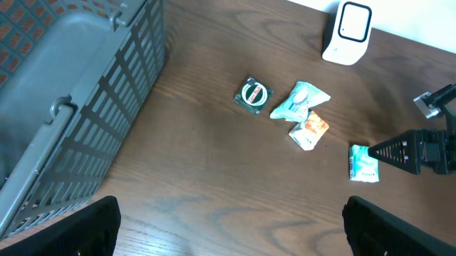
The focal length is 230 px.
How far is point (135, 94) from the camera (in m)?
0.373
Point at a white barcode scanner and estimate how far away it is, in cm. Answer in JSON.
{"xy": [349, 25], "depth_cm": 51.4}
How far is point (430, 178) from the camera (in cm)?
53.0
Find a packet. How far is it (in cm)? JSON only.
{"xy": [306, 97], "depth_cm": 49.3}
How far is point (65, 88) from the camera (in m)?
0.447
